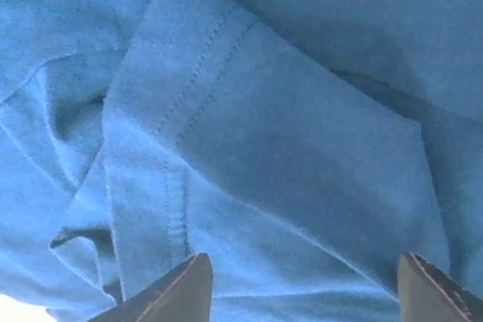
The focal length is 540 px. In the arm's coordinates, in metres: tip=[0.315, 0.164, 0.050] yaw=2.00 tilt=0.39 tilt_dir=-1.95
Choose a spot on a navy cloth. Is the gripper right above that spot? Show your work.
Navy cloth: at (304, 81)
Where the gripper would land: (315, 239)
Offset right in the image ≈ -0.005 m
Offset up in the image ≈ 0.046 m
Image right, in the arm's axes = (cos(yaw), sin(yaw)) = (cos(2.00), sin(2.00)) = (-0.416, 0.909)
Image up, in the arm's axes = (-sin(yaw), cos(yaw)) = (-0.909, -0.416)
Move = offset right × image right + offset up × image up = -0.005 × (-0.416, 0.909) + 0.046 × (-0.909, -0.416) = (-0.040, -0.024) m
New position = tip + move = (0.315, 0.164) + (-0.040, -0.024) = (0.275, 0.140) m
Distance to move = √((-0.040)² + (-0.024)²) = 0.047 m
Lined up (within 0.02 m)? 0.047 ≥ 0.02, so no
